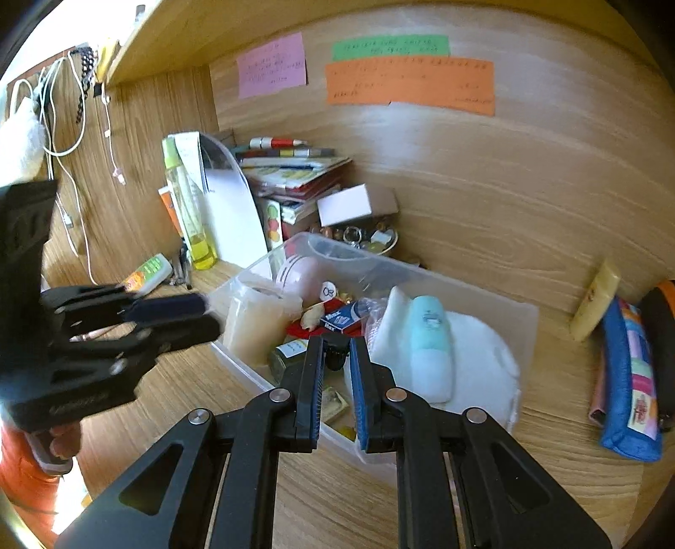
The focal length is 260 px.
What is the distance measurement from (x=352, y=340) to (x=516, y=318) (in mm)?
156

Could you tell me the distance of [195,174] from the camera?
254 mm

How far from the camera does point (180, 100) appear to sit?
325mm

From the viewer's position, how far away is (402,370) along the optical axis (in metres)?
0.140

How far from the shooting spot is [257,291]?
8.01 inches

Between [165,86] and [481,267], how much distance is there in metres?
0.580

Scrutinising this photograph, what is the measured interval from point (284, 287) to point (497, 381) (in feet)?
0.654

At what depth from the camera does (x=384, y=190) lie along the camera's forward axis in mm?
298

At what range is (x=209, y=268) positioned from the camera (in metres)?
0.395

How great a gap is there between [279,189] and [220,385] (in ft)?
0.712

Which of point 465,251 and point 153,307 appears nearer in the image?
point 153,307

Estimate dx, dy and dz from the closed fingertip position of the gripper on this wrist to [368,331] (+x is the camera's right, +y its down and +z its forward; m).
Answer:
(0.023, -0.002, 0.047)

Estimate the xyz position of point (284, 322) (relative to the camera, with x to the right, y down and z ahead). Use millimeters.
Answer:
(-40, 34, 213)

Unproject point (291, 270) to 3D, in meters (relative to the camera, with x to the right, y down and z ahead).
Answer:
(-0.042, -0.011, 0.261)

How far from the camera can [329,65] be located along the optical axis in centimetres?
25.0

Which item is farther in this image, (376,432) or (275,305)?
(275,305)

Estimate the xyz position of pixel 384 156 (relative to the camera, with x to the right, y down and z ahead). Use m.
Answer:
(0.063, -0.156, 0.296)

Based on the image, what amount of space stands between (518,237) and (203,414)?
328mm

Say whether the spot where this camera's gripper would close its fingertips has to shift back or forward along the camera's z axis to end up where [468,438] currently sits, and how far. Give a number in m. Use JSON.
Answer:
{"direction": "back", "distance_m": 0.071}

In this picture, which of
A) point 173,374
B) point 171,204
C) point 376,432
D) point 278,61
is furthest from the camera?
point 171,204

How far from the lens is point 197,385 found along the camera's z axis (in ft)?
0.745

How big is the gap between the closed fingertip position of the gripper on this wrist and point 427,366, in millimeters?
52

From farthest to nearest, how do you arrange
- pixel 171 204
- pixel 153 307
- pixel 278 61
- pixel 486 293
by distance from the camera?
pixel 171 204 > pixel 278 61 > pixel 486 293 > pixel 153 307

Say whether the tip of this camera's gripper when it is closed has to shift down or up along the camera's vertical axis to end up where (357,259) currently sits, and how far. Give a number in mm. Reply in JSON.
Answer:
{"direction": "up", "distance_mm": 59}

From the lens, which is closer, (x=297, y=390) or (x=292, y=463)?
(x=297, y=390)

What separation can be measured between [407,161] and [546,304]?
0.848 ft

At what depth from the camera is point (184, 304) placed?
150mm
